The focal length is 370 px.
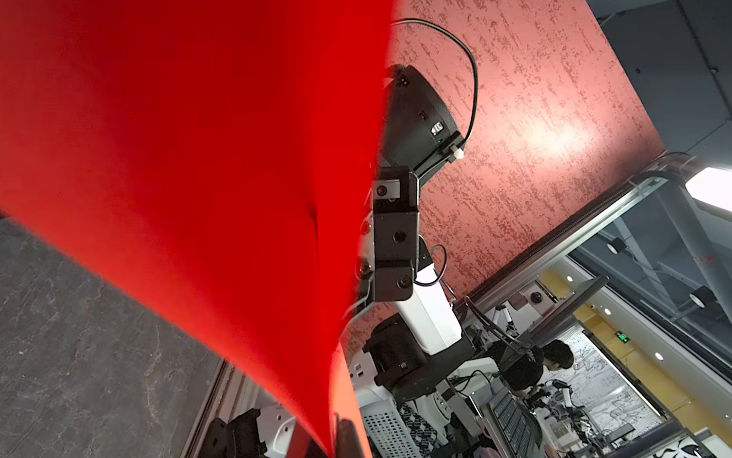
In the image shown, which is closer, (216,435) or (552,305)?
(216,435)

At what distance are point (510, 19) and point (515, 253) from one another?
42.8cm

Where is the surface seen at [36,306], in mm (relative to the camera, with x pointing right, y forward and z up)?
(-497, 514, -109)

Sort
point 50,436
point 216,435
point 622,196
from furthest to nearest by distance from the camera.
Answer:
point 622,196, point 216,435, point 50,436

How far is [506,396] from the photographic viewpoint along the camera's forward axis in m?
0.908

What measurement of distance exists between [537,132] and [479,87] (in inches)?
5.66

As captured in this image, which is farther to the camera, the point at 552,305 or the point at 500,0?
the point at 552,305

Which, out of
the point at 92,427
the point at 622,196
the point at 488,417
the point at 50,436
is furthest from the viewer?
the point at 622,196

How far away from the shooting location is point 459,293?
2.802 feet

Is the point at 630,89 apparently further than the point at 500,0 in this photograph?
Yes

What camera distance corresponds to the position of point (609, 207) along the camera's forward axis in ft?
2.535

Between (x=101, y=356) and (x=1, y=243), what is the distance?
0.224m

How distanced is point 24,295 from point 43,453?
219 mm

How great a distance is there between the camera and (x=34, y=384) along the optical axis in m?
0.453

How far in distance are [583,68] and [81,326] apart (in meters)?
0.956

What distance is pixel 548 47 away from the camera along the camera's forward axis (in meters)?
0.694

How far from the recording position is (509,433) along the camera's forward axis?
71.7 centimetres

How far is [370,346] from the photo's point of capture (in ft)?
1.748

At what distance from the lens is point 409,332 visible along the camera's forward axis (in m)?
0.506

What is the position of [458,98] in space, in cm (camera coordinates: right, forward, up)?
(16.9, 71.2, 22.8)

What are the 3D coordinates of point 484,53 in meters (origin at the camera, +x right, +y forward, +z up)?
(0.208, 0.689, 0.295)

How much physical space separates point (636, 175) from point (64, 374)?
103.6cm

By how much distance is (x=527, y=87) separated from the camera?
0.714 meters
